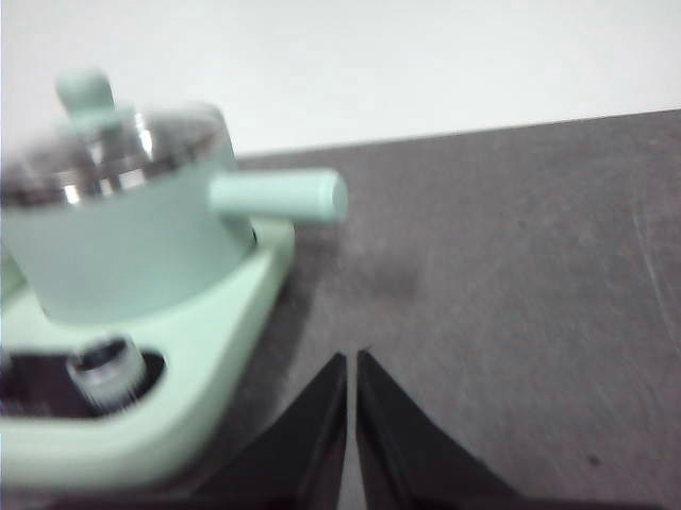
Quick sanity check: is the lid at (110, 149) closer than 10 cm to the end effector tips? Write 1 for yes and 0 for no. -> 0
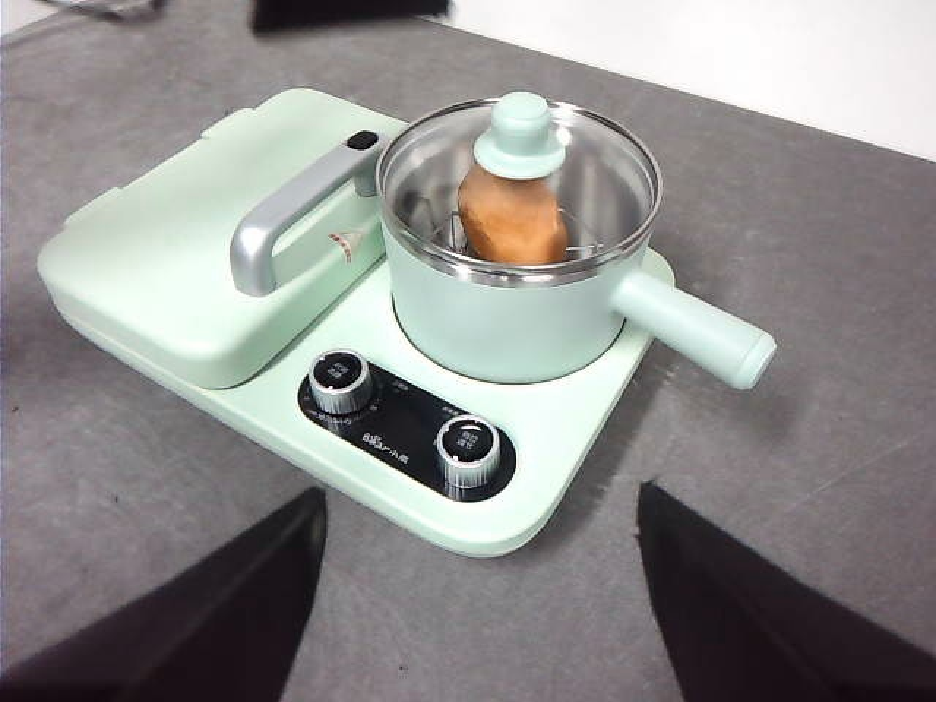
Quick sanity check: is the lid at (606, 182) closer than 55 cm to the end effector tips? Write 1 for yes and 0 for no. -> 1
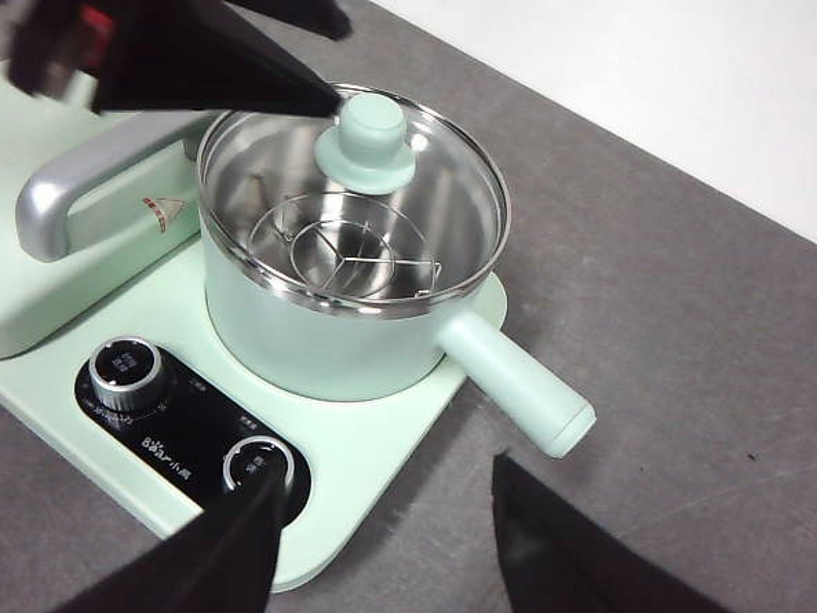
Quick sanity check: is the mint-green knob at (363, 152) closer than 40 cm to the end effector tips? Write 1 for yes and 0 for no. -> 1
